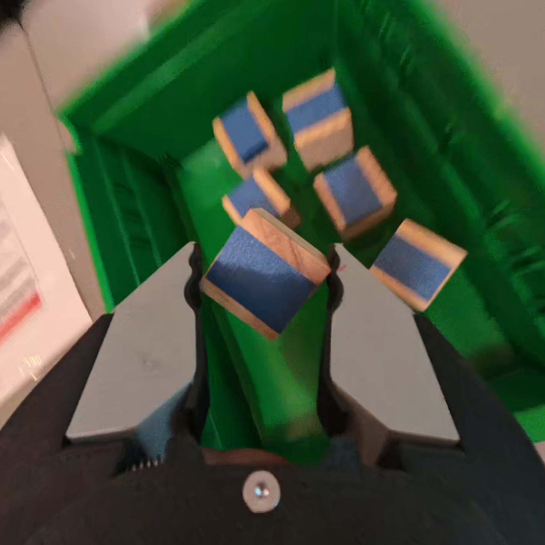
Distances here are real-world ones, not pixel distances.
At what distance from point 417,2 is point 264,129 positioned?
0.112 metres

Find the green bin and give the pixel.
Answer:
(456,127)

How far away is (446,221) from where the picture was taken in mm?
204

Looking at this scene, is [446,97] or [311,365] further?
[311,365]

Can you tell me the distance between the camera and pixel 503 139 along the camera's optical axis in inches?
5.10

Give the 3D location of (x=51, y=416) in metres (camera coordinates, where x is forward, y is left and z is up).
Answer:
(0.063, 0.046, -0.030)

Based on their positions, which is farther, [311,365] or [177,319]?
[311,365]

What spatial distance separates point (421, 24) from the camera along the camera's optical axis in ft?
0.477

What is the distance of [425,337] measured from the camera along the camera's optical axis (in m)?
0.085

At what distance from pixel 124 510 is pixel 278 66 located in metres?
0.278

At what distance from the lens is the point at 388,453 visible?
6.3 centimetres

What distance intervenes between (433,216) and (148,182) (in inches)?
8.95

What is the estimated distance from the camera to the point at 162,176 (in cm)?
29.3

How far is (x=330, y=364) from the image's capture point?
0.251 feet

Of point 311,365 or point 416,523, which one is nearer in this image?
point 416,523

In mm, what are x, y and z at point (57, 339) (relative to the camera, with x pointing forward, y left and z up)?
(324, 228, -71)

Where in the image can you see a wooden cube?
(255, 284)

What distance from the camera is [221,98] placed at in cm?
25.0

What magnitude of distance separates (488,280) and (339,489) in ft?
0.592
